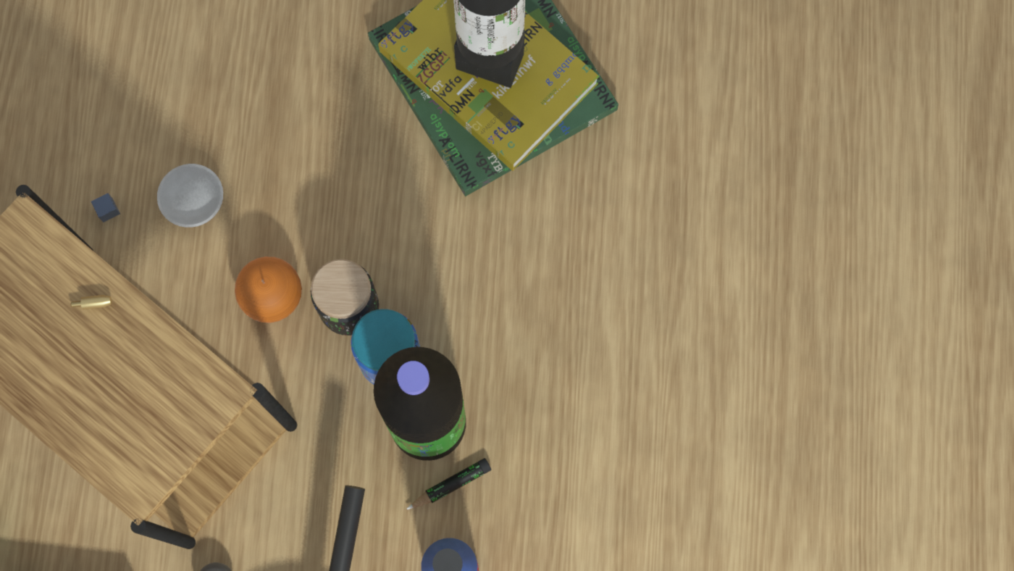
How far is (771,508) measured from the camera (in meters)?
1.755

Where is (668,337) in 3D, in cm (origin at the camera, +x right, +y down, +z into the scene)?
(18.7, 6.0, 180.0)

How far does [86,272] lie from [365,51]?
0.490 metres

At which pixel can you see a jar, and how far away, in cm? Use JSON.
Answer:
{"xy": [380, 339], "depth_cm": 167.9}

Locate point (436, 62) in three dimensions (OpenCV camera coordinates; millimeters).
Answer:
(-83, -263, 1824)

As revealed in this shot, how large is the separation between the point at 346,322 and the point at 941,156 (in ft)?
2.418

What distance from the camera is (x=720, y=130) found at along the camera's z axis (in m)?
1.857

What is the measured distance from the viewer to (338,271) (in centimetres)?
171.2

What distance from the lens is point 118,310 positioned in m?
1.547

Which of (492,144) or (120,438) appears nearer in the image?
(120,438)

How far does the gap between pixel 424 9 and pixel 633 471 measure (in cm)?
59.7

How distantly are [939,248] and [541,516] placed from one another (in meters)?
0.566

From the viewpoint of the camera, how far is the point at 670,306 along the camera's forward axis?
1808 millimetres

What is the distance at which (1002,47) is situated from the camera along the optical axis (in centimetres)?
188.2

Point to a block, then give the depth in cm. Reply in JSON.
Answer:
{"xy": [105, 207], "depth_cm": 180.9}

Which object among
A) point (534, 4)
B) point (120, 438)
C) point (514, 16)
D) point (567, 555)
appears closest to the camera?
point (120, 438)

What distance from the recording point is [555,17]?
6.118 feet

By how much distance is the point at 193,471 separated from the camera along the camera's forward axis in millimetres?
1745

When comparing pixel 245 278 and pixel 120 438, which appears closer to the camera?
pixel 120 438
